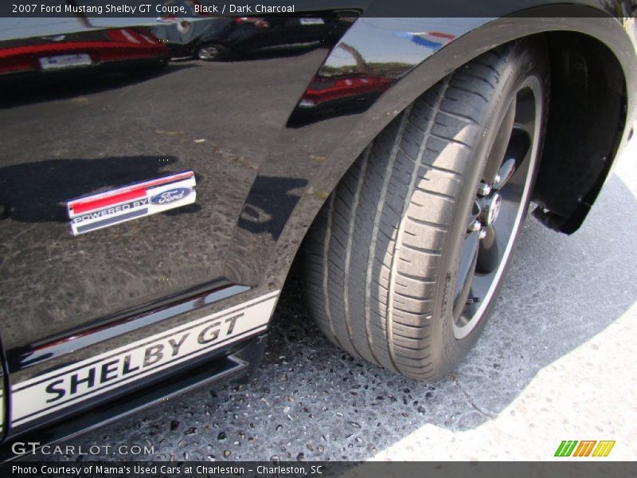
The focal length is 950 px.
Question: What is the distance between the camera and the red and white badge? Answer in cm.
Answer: Approx. 105.3 cm.

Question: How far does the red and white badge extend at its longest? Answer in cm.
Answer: Approx. 14.5 cm.

